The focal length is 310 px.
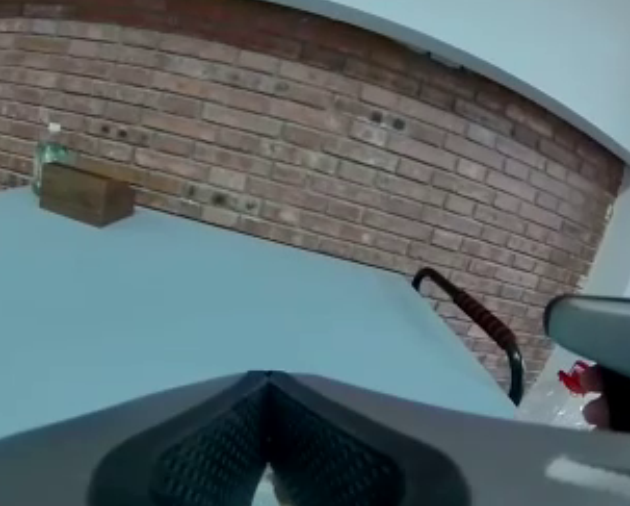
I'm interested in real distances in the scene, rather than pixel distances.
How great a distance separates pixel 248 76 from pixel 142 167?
41.3cm

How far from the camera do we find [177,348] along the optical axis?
1.262 feet

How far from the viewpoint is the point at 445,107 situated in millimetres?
872

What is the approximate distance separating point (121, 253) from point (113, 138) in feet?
1.50

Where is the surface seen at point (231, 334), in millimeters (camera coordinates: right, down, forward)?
(-123, 124, 457)

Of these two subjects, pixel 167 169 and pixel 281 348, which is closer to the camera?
pixel 281 348

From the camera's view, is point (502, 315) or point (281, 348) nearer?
point (281, 348)

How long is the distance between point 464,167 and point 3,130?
1544mm

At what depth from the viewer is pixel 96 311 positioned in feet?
1.24

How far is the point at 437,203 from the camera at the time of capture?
0.96 m

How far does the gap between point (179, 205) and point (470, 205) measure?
3.008 ft

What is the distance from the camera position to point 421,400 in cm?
44.8

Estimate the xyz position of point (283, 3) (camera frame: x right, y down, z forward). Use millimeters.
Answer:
(-63, -656, 674)

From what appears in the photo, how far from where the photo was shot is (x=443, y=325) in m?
0.73

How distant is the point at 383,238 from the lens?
3.210 feet

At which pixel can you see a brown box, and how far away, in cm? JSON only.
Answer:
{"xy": [82, 192], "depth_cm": 57.5}

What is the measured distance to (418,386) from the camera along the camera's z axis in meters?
0.48

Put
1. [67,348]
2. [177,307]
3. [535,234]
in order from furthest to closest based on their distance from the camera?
1. [535,234]
2. [177,307]
3. [67,348]
